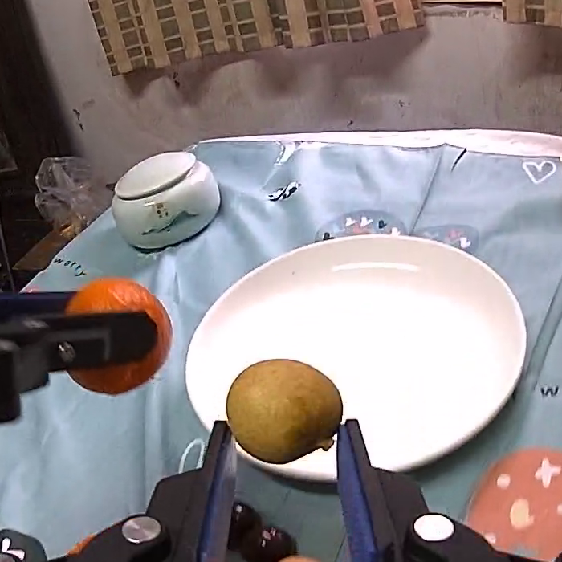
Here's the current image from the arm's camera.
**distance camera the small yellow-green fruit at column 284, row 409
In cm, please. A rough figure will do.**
11

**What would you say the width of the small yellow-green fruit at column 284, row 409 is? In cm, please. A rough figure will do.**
3

